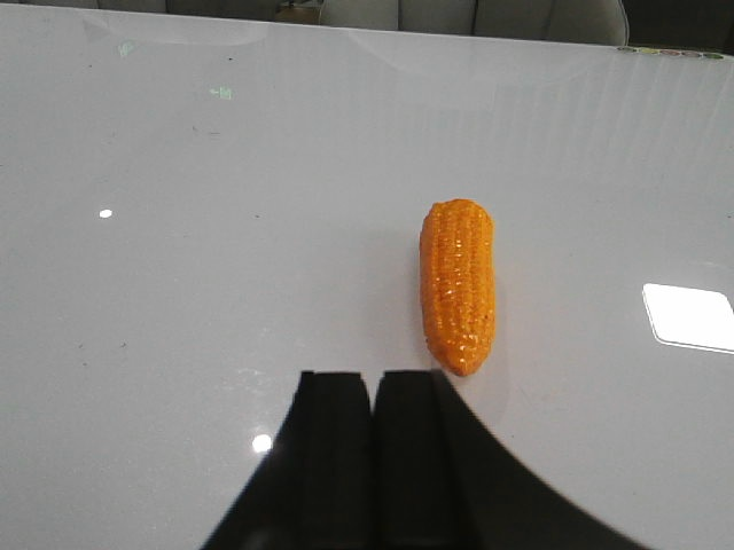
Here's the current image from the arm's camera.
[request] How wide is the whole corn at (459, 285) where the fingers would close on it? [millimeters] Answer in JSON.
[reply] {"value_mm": 41}
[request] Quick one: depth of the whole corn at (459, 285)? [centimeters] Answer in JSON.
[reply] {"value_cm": 31.0}
